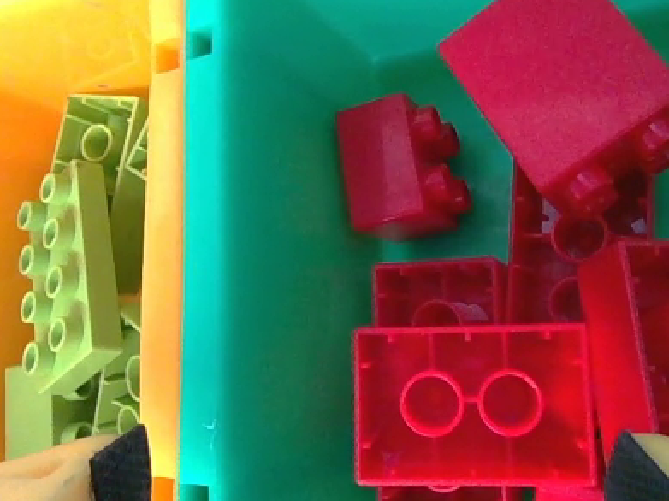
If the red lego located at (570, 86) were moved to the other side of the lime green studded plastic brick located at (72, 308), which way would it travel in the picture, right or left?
Left.
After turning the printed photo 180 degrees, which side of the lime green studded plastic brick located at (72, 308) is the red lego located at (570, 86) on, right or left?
Left.
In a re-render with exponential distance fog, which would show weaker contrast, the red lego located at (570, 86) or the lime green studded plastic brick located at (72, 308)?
The lime green studded plastic brick.
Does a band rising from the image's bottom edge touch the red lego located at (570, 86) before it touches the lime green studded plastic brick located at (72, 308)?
No.
